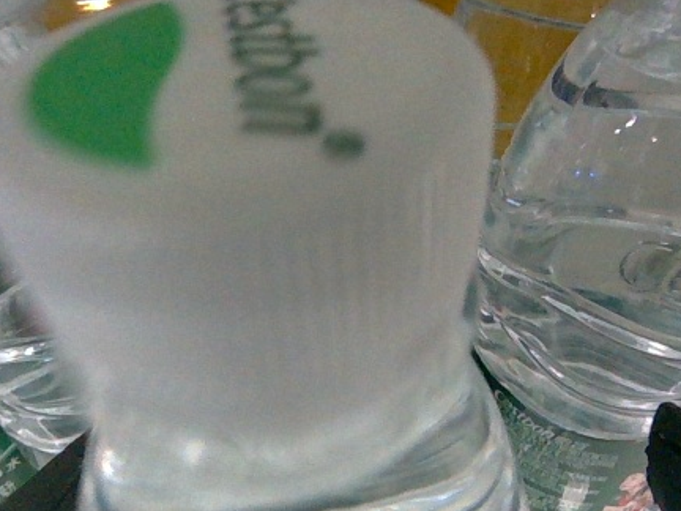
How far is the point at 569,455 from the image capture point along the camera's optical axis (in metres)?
0.139

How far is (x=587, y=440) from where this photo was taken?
13.4 centimetres

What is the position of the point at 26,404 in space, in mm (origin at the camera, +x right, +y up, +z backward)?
(-70, -33, -135)

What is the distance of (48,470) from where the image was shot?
0.264ft

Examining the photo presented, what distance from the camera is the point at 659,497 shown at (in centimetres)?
9.9

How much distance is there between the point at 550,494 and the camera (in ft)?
0.486

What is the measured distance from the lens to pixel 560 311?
12.3 centimetres

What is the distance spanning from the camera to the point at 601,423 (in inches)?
5.12

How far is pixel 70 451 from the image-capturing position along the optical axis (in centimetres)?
8.4

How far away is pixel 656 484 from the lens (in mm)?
100
